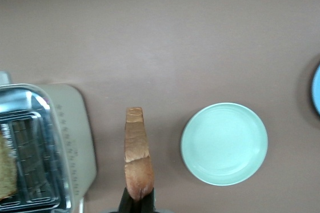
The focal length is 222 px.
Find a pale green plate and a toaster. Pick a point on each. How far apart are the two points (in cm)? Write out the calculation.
Pale green plate: at (225, 143), depth ≈ 53.0 cm
Toaster: at (73, 142), depth ≈ 41.1 cm
Gap across the image ≈ 31.9 cm
Depth gap = 53.0 - 41.1 = 11.9 cm
Straight-line distance = √(gap across the image² + depth gap²) = √(31.9² + 11.9²) = 34.0 cm
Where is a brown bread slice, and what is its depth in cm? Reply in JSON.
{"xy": [138, 150], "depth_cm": 16.1}
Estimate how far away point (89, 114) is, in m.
0.528
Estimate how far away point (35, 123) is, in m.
0.347
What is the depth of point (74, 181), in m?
0.390
